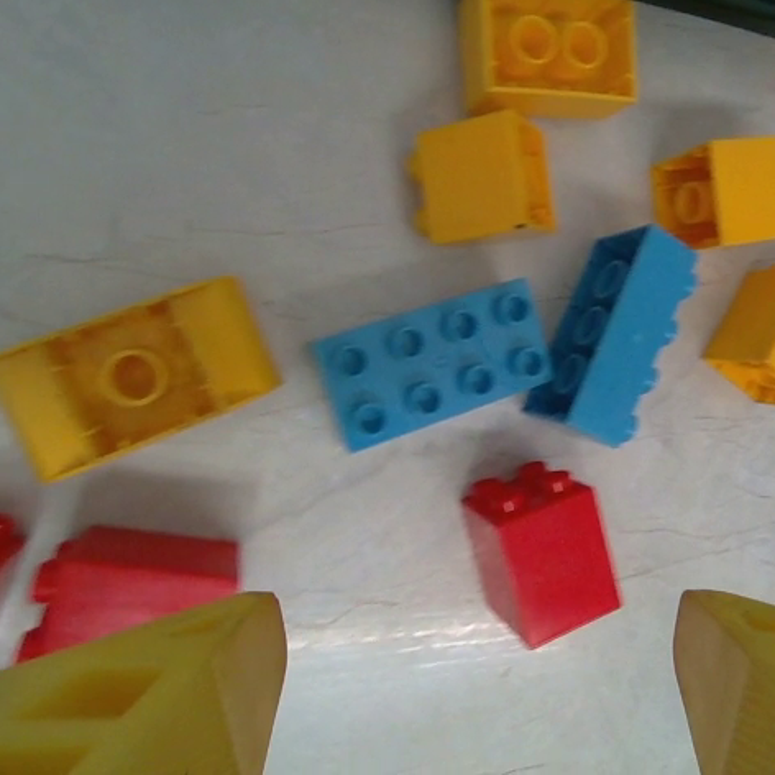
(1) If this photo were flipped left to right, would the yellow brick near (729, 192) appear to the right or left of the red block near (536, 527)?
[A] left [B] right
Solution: A
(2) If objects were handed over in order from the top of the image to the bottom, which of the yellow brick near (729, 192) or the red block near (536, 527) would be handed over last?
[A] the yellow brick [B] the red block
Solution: B
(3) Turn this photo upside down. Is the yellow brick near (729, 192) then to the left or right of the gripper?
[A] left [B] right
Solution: A
